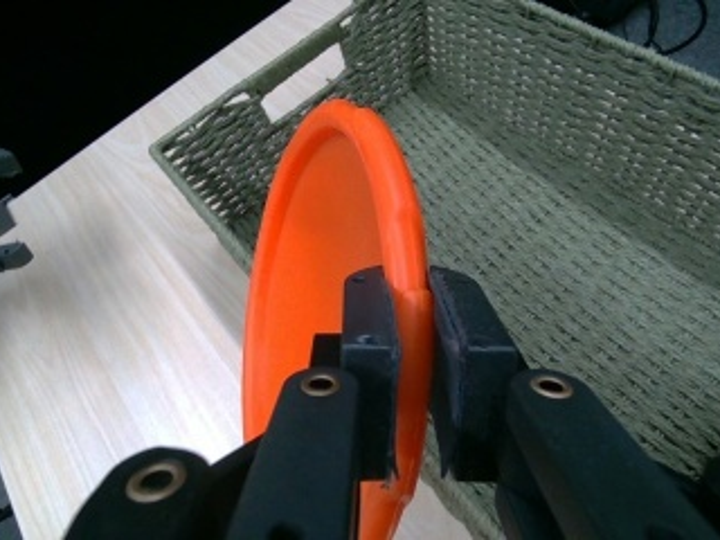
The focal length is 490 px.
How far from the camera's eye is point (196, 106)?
0.54 m

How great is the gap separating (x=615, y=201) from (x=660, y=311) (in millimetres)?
92

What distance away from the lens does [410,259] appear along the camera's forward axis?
0.09 metres

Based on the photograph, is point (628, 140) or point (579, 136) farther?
point (579, 136)

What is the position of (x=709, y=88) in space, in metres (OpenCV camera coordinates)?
(0.195, -0.101, 0.272)

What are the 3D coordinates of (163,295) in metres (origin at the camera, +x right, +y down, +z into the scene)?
(-0.174, 0.023, 0.431)

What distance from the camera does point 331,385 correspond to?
2.79 inches

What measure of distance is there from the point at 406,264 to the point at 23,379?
0.46 m

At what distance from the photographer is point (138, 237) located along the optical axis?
1.546ft

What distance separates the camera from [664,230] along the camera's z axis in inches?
14.02

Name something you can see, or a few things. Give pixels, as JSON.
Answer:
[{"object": "plate", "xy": [320, 255]}]

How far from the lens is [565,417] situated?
0.06 m

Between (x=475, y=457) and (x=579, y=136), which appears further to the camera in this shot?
(x=579, y=136)

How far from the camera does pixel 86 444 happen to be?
381 millimetres

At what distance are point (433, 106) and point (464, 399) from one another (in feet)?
1.39

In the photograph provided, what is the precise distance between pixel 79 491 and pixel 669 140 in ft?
1.58

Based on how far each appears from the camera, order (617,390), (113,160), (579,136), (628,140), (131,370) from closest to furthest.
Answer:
1. (617,390)
2. (628,140)
3. (579,136)
4. (131,370)
5. (113,160)

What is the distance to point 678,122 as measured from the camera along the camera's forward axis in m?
0.30
